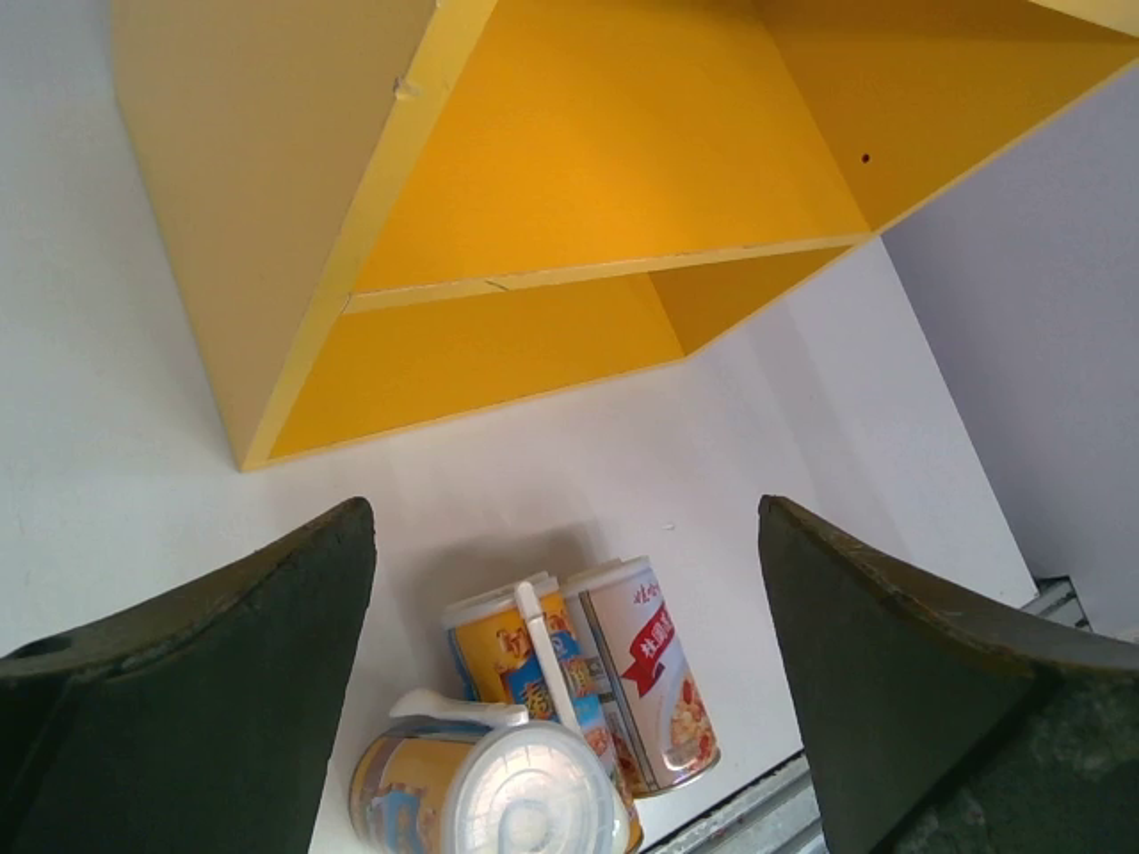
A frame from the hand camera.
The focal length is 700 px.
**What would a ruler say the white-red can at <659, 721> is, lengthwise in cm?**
12.2

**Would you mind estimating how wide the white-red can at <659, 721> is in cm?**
5.2

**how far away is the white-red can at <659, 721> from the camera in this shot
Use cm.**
37.3

